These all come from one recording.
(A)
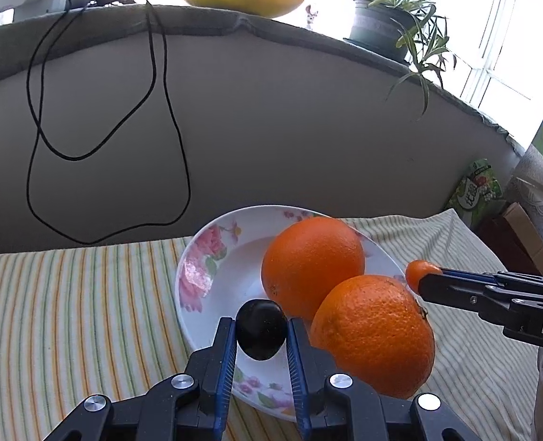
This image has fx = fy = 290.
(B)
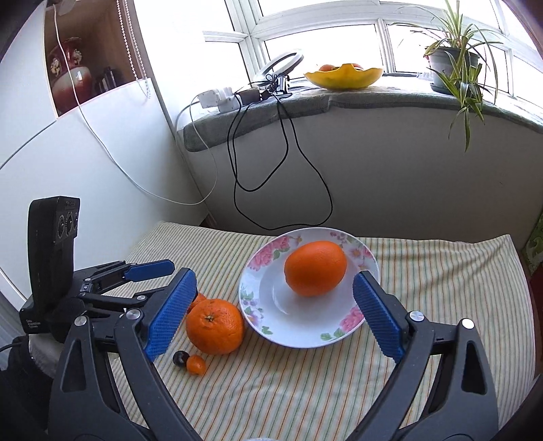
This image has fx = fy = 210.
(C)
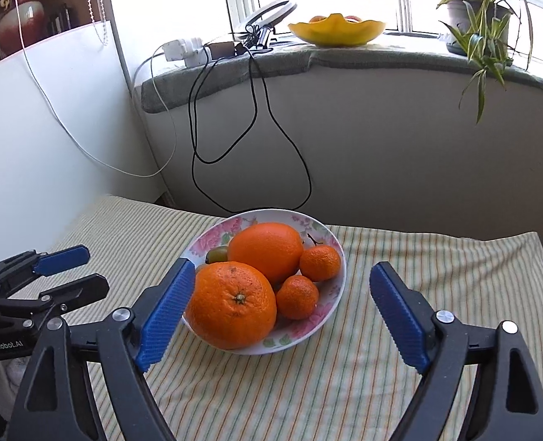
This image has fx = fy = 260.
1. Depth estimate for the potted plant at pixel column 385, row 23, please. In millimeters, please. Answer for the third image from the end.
417 mm.
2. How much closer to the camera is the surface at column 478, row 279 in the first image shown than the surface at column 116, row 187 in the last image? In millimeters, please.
389 mm.
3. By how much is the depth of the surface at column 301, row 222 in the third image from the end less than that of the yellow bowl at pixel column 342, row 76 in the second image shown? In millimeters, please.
141 mm.
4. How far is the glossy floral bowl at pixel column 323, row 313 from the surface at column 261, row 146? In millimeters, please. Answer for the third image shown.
374 mm.
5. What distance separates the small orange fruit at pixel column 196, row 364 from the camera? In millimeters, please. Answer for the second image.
192 mm.
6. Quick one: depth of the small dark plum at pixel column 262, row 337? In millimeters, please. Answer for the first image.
108 mm.
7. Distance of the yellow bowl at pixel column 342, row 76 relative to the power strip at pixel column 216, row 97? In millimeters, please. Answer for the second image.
309 mm.
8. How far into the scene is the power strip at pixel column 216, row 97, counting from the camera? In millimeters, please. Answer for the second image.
460 mm.
